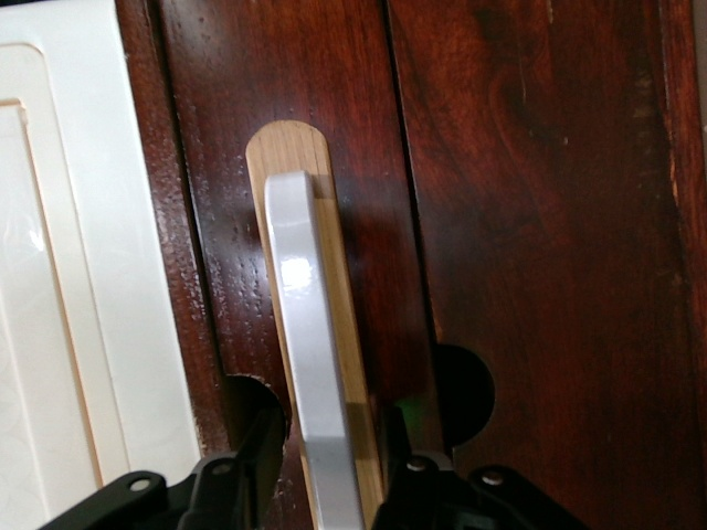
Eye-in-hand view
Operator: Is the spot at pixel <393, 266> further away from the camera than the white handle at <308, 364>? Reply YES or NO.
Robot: YES.
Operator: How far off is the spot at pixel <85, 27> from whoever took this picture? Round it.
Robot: Approximately 15 centimetres.
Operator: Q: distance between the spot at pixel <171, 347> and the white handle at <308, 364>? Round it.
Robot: Approximately 6 centimetres.
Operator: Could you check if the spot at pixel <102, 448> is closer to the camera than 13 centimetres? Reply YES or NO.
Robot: NO.
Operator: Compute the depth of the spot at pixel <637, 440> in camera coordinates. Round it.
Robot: Approximately 16 centimetres.
